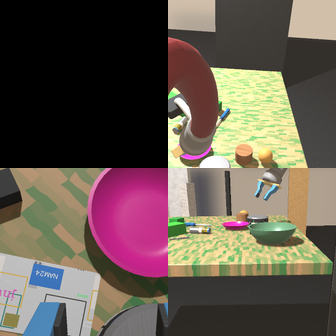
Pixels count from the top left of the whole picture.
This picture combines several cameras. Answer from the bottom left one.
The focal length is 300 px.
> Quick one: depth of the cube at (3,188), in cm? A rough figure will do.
roughly 22 cm
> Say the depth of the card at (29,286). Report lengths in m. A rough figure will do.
roughly 0.23 m
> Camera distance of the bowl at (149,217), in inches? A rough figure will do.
roughly 10 in
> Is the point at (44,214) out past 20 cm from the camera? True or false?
true
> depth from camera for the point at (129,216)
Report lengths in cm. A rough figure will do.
roughly 25 cm
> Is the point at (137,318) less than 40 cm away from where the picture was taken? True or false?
true
